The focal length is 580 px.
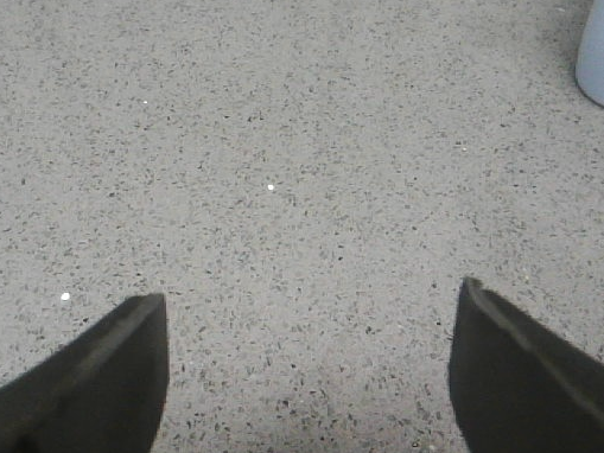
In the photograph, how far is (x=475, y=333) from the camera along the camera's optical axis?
105 mm

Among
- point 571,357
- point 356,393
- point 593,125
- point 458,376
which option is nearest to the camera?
point 571,357

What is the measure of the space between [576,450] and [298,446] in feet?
0.62

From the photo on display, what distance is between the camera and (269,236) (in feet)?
0.99

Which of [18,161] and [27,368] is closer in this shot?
[27,368]

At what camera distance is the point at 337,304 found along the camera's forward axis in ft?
0.93

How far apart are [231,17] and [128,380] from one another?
0.34 metres

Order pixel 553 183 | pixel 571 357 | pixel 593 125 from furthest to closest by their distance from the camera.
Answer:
pixel 593 125 > pixel 553 183 > pixel 571 357

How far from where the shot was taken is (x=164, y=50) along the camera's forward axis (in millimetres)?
371

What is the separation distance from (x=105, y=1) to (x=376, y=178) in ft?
0.75

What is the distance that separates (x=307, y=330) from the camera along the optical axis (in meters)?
0.28

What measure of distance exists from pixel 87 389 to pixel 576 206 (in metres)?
0.29

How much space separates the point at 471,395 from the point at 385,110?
26.1 centimetres

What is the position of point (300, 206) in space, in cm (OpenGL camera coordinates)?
(-0.1, 1.1, -31.1)

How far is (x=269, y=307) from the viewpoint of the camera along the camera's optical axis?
0.28 m

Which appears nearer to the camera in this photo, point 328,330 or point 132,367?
point 132,367

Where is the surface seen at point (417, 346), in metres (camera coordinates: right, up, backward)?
(0.053, -0.056, -0.273)

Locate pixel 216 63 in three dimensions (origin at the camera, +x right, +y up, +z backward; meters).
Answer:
(-0.054, 0.104, -0.366)

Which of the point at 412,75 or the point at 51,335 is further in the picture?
the point at 412,75

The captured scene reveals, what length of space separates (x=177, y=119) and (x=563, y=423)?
0.30m

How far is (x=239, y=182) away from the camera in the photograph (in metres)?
0.32

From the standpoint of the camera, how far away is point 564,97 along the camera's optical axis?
35.6 centimetres

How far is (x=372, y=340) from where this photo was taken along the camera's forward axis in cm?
27.4
